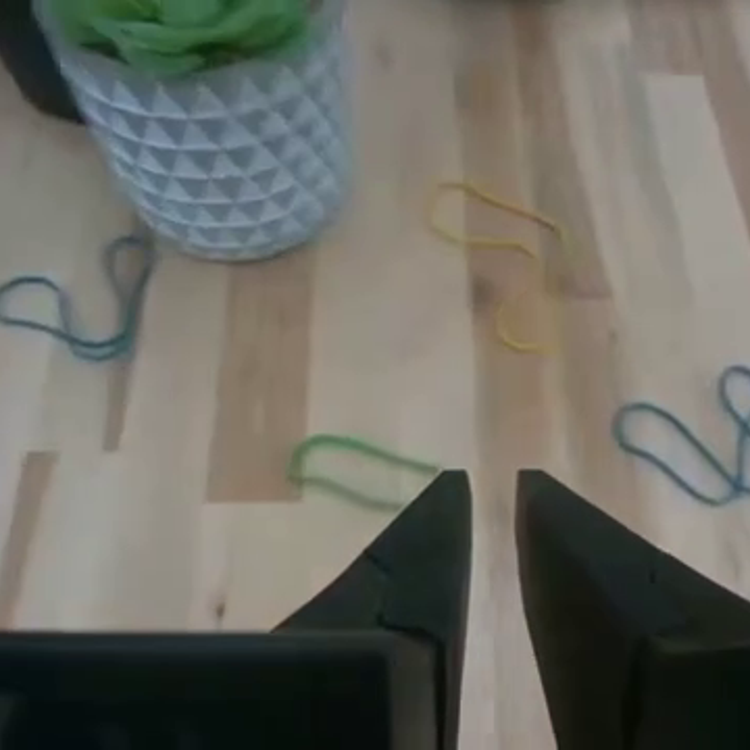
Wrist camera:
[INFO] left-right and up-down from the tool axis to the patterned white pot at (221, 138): Left: 10.3 centimeters, up: 5.1 centimeters.
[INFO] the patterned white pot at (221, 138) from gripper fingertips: 24.7 centimeters.
